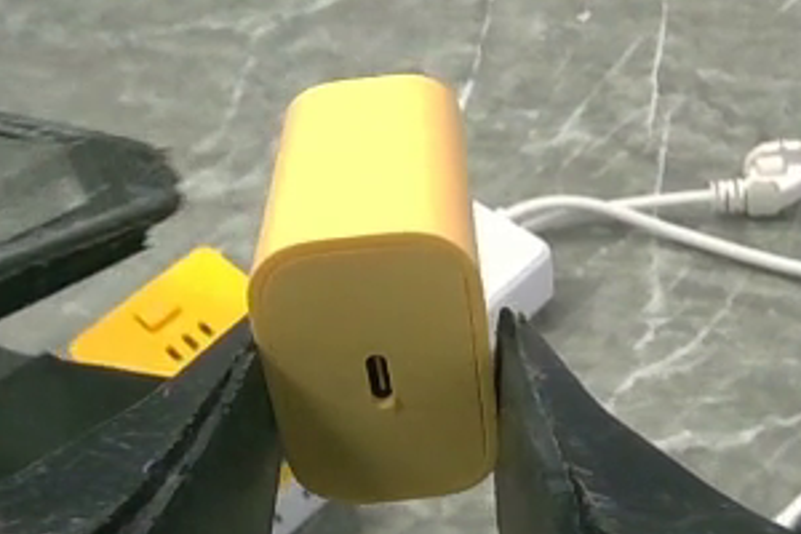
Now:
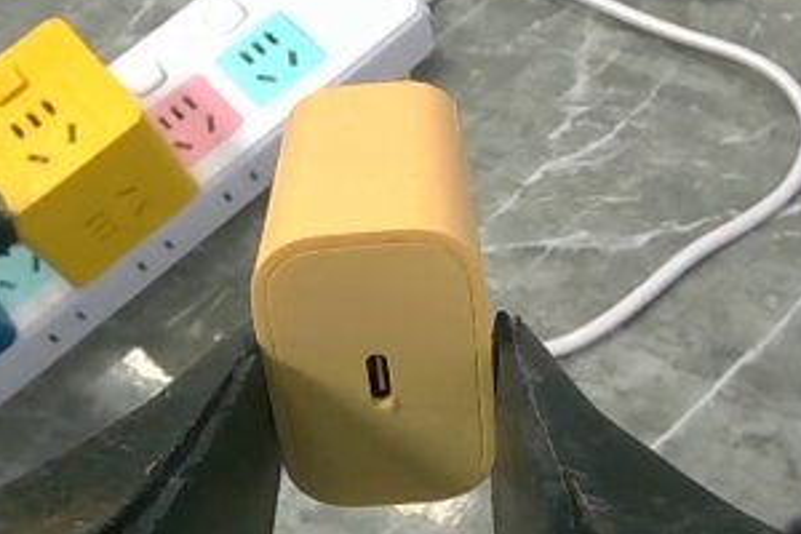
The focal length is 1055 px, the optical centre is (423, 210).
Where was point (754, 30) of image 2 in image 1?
out of view
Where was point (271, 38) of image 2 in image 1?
hidden
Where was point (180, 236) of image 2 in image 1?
hidden
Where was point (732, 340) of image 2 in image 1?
out of view
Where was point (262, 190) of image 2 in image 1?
hidden
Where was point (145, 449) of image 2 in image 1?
on the gripper
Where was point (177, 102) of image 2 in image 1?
hidden
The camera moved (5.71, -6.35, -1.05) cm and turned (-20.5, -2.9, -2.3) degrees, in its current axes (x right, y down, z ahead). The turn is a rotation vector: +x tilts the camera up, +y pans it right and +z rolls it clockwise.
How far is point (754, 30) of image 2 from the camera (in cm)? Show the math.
Match in image 1: out of view, so can't triangulate
Depth ≈ 43.8 cm
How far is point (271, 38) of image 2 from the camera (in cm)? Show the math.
Match in image 1: hidden, so can't triangulate
Depth ≈ 42.3 cm
